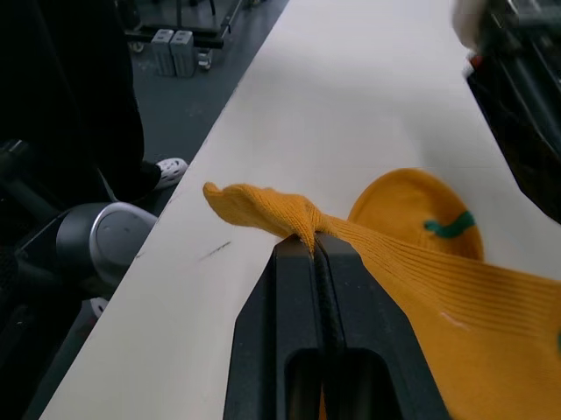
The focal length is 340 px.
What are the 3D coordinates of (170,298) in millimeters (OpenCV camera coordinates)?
(-56, 46, 174)

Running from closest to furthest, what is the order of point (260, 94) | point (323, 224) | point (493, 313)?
point (323, 224) → point (493, 313) → point (260, 94)

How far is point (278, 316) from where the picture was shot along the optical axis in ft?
0.20

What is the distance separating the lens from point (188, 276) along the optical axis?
182 mm

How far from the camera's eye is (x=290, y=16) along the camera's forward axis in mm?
360

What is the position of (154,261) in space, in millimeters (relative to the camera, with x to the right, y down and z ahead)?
(-68, 28, 184)

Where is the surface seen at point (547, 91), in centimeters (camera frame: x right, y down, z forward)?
(8.9, -3.9, 11.2)

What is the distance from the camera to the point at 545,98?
11.2cm

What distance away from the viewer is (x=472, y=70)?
0.456ft

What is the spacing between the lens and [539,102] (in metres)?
0.11

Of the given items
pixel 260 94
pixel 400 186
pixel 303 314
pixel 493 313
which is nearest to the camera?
pixel 303 314

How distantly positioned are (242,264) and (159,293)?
4.5 centimetres

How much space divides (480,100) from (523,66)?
0.02 m

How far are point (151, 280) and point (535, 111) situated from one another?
181mm

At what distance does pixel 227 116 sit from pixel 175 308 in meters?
0.15

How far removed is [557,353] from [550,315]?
0.01 metres

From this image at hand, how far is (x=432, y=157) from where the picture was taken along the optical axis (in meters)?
0.24

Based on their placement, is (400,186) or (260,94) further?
(260,94)

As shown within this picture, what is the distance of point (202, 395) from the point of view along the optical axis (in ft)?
0.49

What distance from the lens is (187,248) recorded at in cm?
19.1

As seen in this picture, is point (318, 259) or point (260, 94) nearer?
point (318, 259)

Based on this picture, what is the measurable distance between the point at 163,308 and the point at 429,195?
0.16 metres

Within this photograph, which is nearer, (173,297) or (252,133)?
(173,297)
